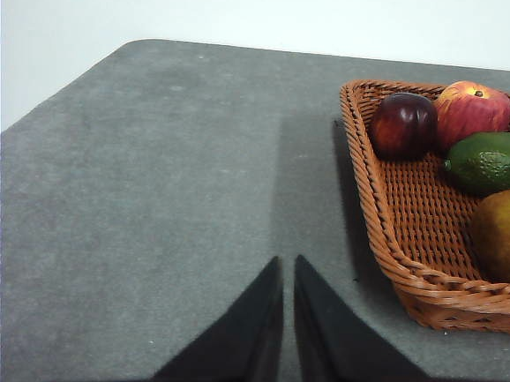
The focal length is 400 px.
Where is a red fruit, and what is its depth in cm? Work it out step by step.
Pixel: (402, 127)
Edges: (370, 126), (436, 126)
Size in pixels = 436 - 370 = 66 px
True size ~ 6.0 cm
Distance = focal length * true size / size in pixels = 400 * 6.0 / 66 = 36.4 cm
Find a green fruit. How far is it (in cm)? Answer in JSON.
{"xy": [487, 162], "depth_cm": 32.6}
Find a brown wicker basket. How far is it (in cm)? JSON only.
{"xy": [416, 214], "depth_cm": 32.4}
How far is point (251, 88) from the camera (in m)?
0.548
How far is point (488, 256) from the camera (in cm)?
26.4
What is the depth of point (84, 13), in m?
0.671
